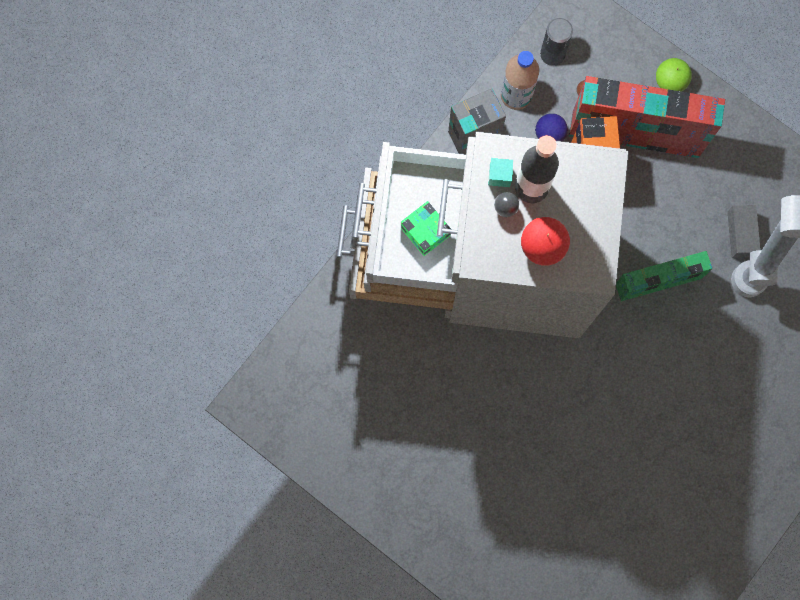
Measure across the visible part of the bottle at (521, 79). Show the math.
Actual size ≈ 6.3 cm
Edge pixels: (504, 76), (535, 83)
Apparent size = √((535 - 504)² + (83 - 76)²) = 32 px
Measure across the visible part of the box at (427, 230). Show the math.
Actual size ≈ 7.3 cm
Edge pixels: (413, 212), (437, 244)
Apparent size = √((437 - 413)² + (244 - 212)²) = 40 px
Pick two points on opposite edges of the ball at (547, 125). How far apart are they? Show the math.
Actual size ≈ 6.3 cm
Edge pixels: (536, 124), (567, 129)
Apparent size = √((567 - 536)² + (129 - 124)²) = 31 px
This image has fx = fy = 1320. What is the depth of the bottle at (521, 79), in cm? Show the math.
Distance = focal length × actual size / apparent size = 1320 × 6.3 / 32 = 259.9 cm
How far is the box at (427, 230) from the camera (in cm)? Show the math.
Distance = focal length × actual size / apparent size = 1320 × 7.3 / 40 = 240.9 cm
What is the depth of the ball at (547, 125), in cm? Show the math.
Distance = focal length × actual size / apparent size = 1320 × 6.3 / 31 = 268.3 cm
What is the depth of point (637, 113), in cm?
254.4
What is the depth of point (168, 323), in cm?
359.0
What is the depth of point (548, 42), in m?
2.669
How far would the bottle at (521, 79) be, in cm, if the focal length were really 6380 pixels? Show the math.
Distance = focal length × actual size / apparent size = 6380 × 6.3 / 32 = 1256.1 cm
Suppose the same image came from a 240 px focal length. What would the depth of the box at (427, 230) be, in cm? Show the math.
Distance = focal length × actual size / apparent size = 240 × 7.3 / 40 = 43.8 cm
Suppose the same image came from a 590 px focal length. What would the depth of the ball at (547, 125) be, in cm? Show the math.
Distance = focal length × actual size / apparent size = 590 × 6.3 / 31 = 119.9 cm
